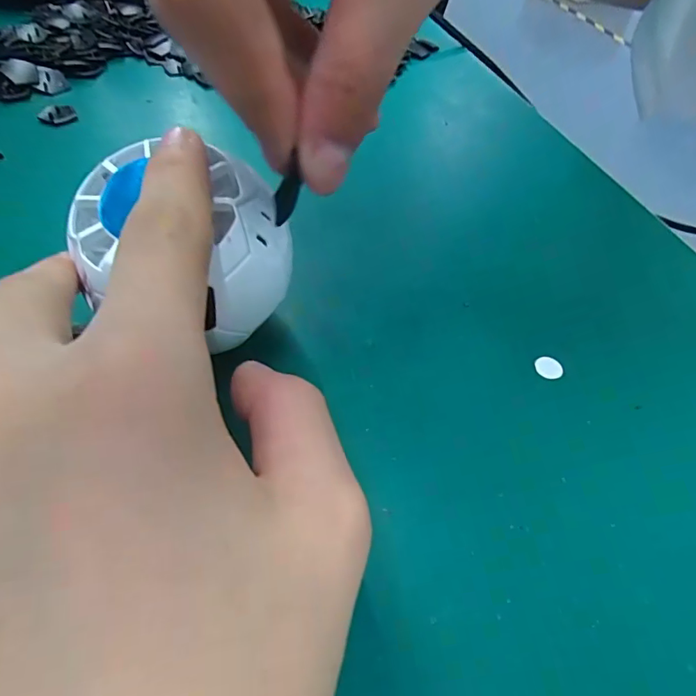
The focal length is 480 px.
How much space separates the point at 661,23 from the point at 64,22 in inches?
14.47

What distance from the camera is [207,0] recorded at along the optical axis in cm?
9.4

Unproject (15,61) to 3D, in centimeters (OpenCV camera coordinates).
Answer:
(-19.2, -16.4, 28.4)

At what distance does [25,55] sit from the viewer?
0.29 meters

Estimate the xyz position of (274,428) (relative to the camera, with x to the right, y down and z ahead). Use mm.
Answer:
(-16, 18, 103)

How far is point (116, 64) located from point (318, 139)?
27.8 centimetres

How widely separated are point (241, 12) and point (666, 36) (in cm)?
26.5

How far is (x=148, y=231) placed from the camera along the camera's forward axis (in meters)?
0.10

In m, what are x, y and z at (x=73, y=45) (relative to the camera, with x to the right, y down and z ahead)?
(-0.175, -0.192, 0.314)

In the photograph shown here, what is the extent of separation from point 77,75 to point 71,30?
0.06 meters

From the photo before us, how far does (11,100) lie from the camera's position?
0.908 ft

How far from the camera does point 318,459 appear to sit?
0.10 metres

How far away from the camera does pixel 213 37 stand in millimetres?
99

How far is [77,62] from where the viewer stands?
0.984ft

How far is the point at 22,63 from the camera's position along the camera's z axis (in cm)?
28.4

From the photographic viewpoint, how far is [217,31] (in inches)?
3.85

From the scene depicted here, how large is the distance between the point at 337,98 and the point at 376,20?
0.056 ft
